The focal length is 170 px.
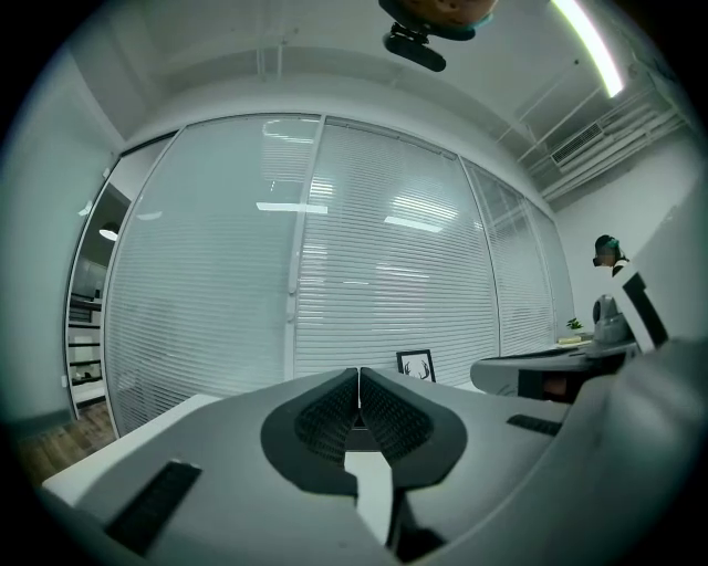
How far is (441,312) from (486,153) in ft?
6.628

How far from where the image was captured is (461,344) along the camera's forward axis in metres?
0.743

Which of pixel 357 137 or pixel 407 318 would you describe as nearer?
pixel 407 318

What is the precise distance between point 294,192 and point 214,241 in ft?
1.388

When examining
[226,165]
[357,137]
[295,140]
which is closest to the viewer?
[226,165]

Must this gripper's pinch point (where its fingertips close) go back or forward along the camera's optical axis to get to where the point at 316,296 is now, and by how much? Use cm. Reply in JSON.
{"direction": "forward", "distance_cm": 53.5}

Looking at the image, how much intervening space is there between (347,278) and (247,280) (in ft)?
1.330

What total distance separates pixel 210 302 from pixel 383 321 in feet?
2.332

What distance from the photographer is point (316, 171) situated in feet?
2.491

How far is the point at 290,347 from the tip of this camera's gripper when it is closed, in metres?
0.537

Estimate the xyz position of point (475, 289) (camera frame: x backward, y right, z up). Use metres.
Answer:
(-0.830, 0.677, -0.037)

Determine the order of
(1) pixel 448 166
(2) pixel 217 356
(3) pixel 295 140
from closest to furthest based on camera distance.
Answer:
(2) pixel 217 356 → (3) pixel 295 140 → (1) pixel 448 166

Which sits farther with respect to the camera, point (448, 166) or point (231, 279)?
point (448, 166)

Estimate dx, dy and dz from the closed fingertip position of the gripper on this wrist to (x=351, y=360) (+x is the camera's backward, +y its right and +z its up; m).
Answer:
(-0.515, -0.025, -0.258)

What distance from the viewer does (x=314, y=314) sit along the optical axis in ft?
2.069

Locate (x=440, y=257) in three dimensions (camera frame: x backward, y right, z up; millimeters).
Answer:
(-814, 446, 134)

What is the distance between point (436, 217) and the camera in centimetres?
86.7

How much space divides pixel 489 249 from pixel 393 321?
84.8 cm

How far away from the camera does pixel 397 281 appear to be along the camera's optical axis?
2.403 feet

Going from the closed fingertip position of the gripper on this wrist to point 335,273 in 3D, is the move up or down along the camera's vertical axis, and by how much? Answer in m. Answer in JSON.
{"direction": "up", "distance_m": 0.090}

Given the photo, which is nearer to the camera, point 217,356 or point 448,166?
point 217,356

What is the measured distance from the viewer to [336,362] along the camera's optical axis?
0.613 meters

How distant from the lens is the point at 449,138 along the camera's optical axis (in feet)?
3.822

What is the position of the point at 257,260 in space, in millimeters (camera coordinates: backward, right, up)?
(-612, -395, 90)

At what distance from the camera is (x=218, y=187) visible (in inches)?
24.81

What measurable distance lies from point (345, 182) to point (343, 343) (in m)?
0.764

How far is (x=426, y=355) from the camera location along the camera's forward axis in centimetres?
64.9
